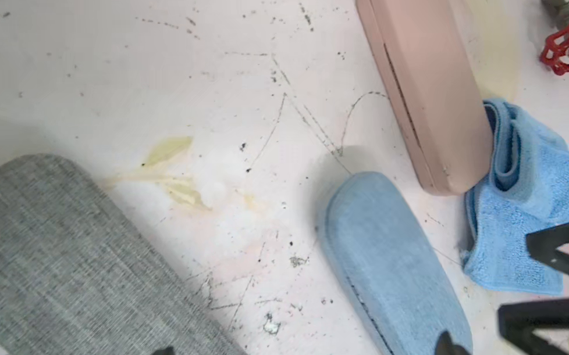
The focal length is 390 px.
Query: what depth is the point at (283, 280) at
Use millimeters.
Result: 246mm from the camera.
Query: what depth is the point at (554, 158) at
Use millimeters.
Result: 336mm from the camera.
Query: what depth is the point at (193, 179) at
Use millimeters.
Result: 223mm from the camera.
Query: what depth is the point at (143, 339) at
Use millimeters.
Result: 174mm from the camera.
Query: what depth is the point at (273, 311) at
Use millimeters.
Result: 242mm from the camera.
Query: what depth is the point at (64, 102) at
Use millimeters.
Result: 196mm from the camera.
